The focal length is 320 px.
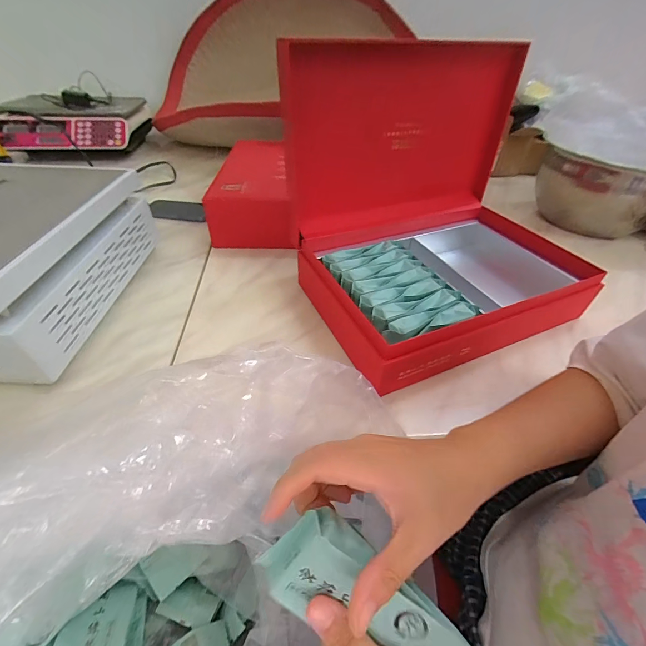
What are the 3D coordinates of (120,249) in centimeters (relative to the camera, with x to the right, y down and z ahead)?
(-29.8, -10.8, 47.9)

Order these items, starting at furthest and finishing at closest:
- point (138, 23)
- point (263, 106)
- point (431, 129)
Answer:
point (138, 23) → point (263, 106) → point (431, 129)

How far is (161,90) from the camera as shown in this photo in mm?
1267

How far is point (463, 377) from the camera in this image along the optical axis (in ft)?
1.300

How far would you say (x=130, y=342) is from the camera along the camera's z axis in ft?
1.408

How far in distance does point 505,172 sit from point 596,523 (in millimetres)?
957

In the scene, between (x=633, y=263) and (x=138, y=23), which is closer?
(x=633, y=263)

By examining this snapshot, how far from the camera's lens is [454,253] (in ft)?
1.973

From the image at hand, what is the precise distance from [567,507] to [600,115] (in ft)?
2.227

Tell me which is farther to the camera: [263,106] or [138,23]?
[138,23]

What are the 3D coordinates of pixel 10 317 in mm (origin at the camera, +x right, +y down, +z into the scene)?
(-313, -6, 325)

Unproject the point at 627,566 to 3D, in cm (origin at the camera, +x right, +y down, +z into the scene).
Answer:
(20.0, 16.0, 21.3)

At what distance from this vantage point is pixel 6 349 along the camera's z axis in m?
0.324

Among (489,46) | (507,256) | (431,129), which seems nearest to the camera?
(489,46)

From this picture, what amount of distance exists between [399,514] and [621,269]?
74.2cm

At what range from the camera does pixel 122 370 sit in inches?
15.41

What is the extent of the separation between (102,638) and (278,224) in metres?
0.547

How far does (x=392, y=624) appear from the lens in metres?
0.185

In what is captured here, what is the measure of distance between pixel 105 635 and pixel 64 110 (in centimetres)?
109.7

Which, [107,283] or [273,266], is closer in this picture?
[107,283]

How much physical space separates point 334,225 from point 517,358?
0.316 m

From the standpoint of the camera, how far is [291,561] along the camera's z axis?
19.3 cm

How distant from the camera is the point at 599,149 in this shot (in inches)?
23.42
